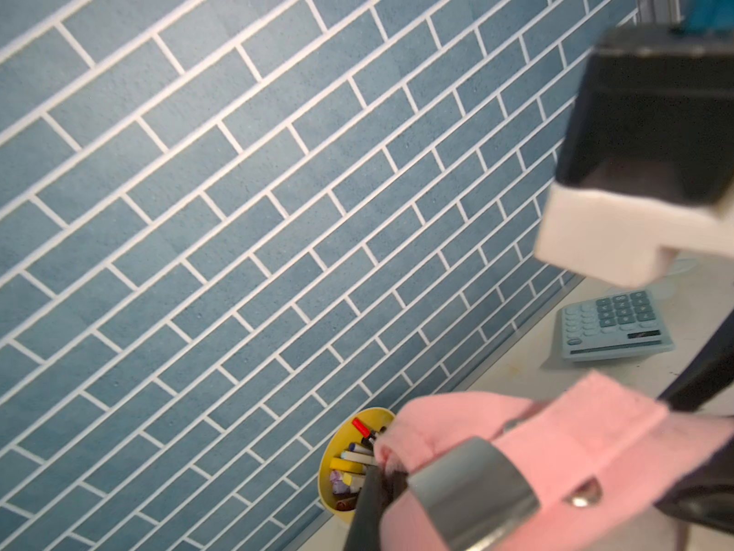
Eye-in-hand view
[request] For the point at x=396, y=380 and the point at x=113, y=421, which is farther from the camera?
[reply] the point at x=396, y=380
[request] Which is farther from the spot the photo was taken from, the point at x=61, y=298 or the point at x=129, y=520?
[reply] the point at x=129, y=520
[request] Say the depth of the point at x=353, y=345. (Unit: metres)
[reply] 0.454 metres
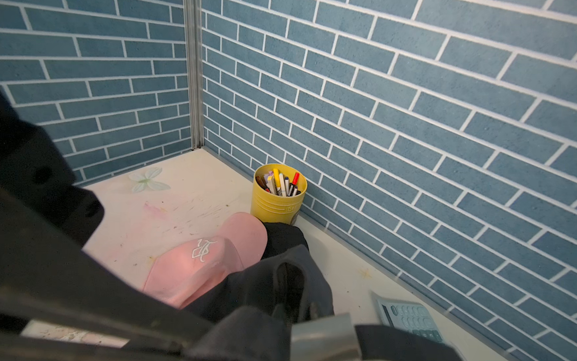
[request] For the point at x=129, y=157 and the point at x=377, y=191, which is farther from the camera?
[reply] the point at x=129, y=157
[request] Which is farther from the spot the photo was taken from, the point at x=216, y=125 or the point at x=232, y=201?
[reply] the point at x=216, y=125
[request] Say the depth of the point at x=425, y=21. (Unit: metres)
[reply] 0.374 metres
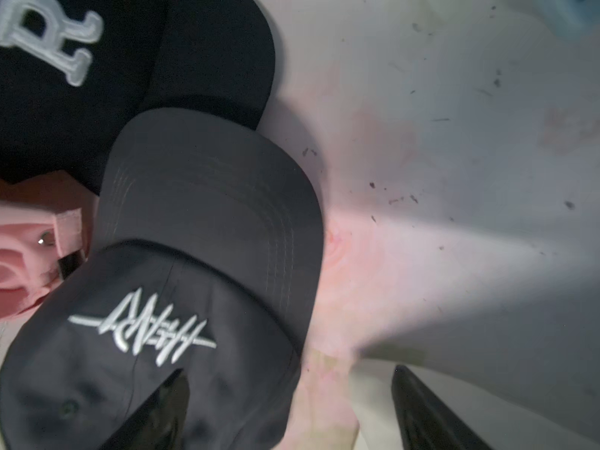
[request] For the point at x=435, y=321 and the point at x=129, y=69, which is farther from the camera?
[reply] the point at x=435, y=321
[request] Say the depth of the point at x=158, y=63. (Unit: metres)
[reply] 0.151 metres
